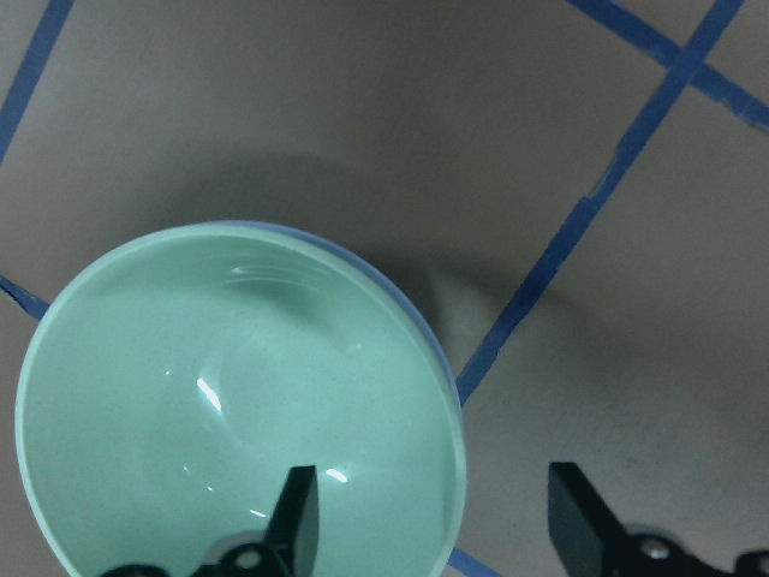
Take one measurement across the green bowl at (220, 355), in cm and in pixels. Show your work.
Physical size ≈ 13.9 cm
Opposite edges: (17, 399), (455, 399)
Size in the image = 455 − 17 = 438 px
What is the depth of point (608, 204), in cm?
23.9
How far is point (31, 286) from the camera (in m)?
0.261
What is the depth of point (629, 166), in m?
0.236
